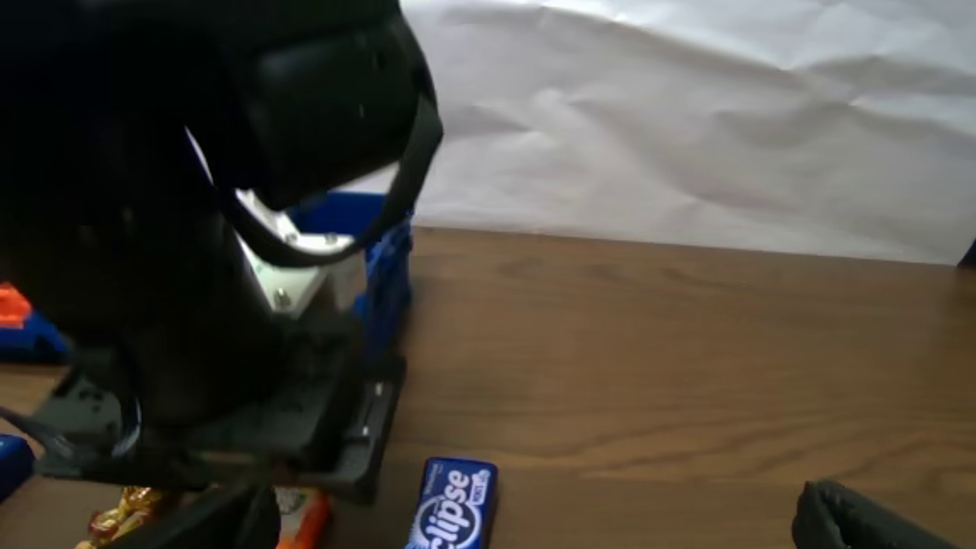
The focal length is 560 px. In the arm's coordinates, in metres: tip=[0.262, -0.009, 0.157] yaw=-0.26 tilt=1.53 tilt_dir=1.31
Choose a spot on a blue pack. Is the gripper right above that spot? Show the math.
Blue pack: pixel (447, 529)
Spot straight below the gripper: below the picture
Error right in the picture ~ -0.035 m
Error up in the picture ~ 0.096 m
Picture right, in the arm's axes = (cos(yaw), sin(yaw)) = (cos(-0.26), sin(-0.26)) = (0.966, -0.257)
Picture up, in the arm's axes = (-sin(yaw), cos(yaw)) = (0.257, 0.966)
Move = error right * picture right + error up * picture up = -0.035 * (0.966, -0.257) + 0.096 * (0.257, 0.966) = (-0.009, 0.102) m
Goal = tip + move = (0.262, -0.009) + (-0.009, 0.102) = (0.253, 0.093) m
Length of the move = sqrt((-0.009)**2 + 0.102**2) = 0.102 m
Lined up (within 0.02 m)? 0.102 >= 0.02, so no
